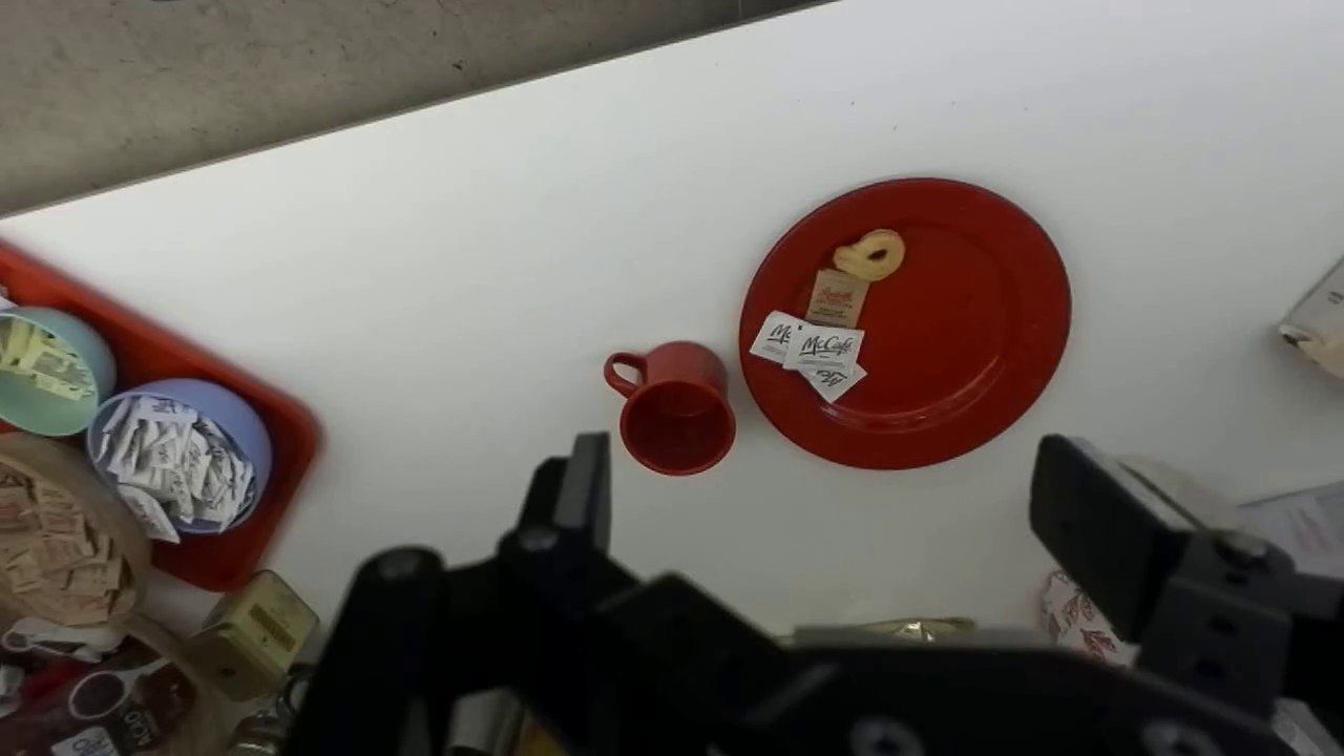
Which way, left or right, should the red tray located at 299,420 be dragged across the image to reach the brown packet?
Right
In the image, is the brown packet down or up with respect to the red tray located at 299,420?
Up
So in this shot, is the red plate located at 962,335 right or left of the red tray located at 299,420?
Right
